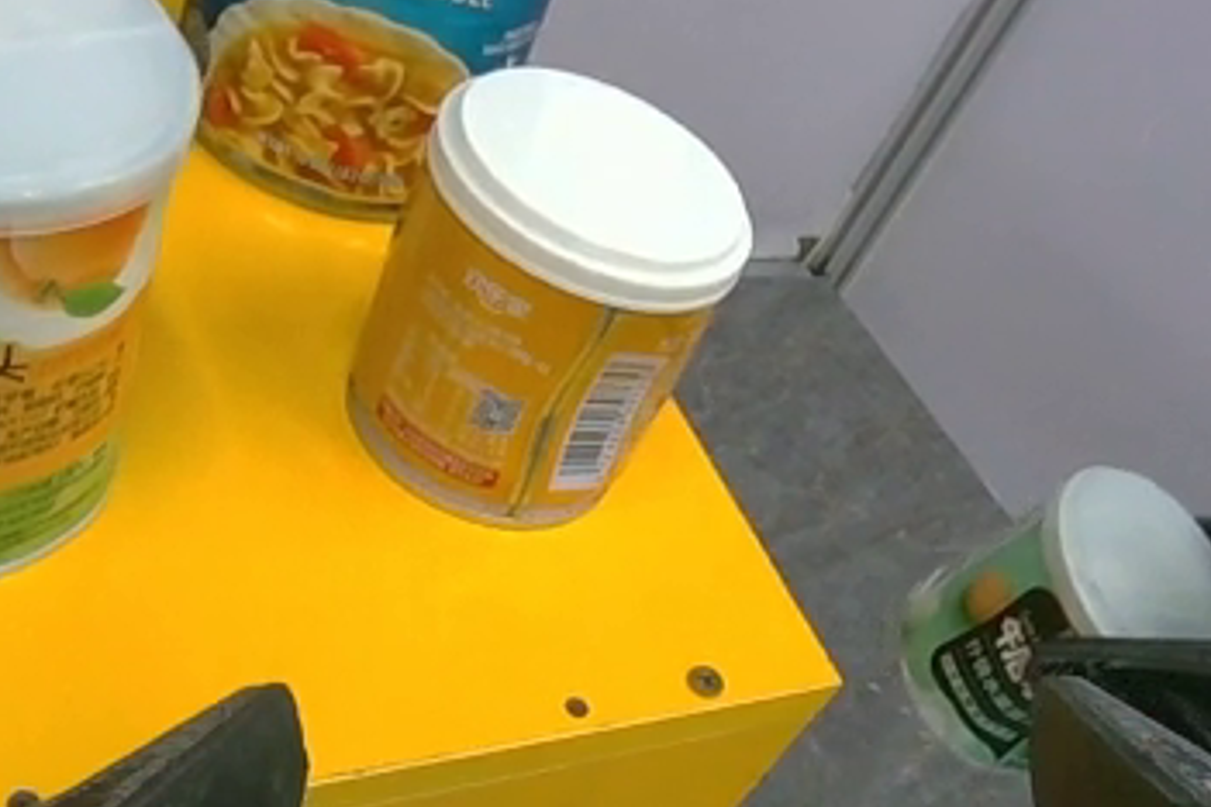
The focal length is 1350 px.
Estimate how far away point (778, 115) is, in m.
1.005
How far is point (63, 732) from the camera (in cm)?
21.8
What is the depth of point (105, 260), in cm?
19.6
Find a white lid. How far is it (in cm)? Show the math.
Location: (570, 174)
Opposite edges: (440, 120), (744, 258)
Size in pixels = √((744 - 440)² + (258 - 120)²) = 334 px
Actual size ≈ 6.3 cm
Depth = focal length · actual size / size in pixels = 1350 · 6.3 / 334 = 25.5 cm
